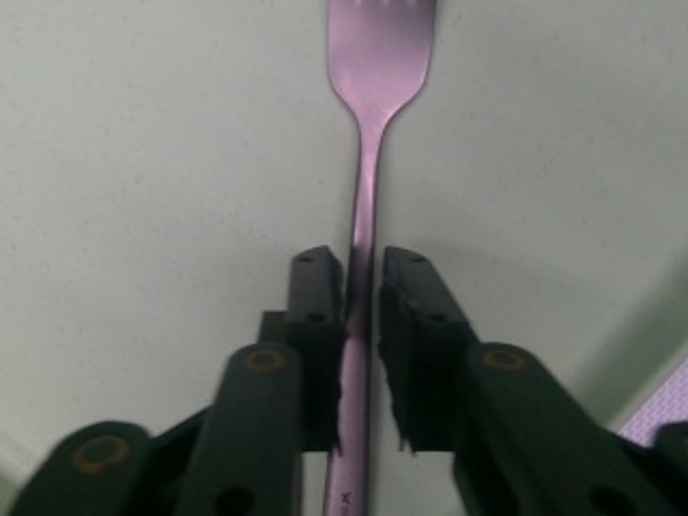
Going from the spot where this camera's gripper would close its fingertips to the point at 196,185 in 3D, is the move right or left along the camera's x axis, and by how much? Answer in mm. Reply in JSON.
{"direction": "left", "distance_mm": 41}

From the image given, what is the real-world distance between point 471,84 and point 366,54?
0.099 feet

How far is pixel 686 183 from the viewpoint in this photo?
111mm

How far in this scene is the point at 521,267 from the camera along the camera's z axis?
0.383 ft

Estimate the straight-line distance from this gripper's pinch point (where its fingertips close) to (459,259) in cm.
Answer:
2.7

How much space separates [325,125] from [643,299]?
0.087 m

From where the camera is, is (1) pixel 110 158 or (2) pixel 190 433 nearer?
(2) pixel 190 433

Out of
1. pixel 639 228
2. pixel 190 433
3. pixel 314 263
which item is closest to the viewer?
pixel 190 433

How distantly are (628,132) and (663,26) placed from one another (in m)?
0.023

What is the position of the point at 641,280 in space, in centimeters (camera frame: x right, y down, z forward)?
(7.0, 0.5, 11.5)

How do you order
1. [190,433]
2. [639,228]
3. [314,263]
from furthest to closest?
[639,228] → [314,263] → [190,433]

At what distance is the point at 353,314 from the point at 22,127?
0.104 m

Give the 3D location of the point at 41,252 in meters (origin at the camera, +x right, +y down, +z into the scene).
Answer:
(-0.085, -0.002, 0.126)

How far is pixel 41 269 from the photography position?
127 mm

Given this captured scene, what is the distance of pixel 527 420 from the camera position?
0.193ft

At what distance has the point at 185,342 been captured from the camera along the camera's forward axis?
12.7 centimetres

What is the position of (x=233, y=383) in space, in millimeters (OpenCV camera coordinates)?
(-15, 17, 64)

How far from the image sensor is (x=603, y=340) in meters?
0.117

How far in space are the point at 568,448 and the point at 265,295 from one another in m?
0.084

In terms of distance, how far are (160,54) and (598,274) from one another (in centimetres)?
12.1

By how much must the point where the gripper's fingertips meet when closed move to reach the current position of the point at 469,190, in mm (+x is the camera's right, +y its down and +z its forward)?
(28, -23, 2)

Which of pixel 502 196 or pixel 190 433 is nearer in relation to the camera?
pixel 190 433

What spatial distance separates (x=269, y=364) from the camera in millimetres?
68

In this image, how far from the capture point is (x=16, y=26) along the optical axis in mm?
118

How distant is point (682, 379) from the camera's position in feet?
0.391

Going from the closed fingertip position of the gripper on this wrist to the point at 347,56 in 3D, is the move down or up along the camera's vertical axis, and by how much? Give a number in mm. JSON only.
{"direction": "up", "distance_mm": 52}
